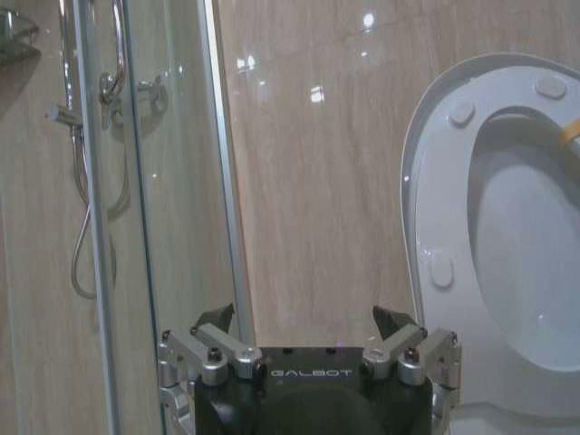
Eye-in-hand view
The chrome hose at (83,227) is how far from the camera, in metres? 0.905 metres.
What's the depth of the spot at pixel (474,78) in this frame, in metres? 0.548 metres.
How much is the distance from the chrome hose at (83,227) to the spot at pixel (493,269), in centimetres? 107.3 centimetres.
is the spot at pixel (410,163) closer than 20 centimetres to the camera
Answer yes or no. No.
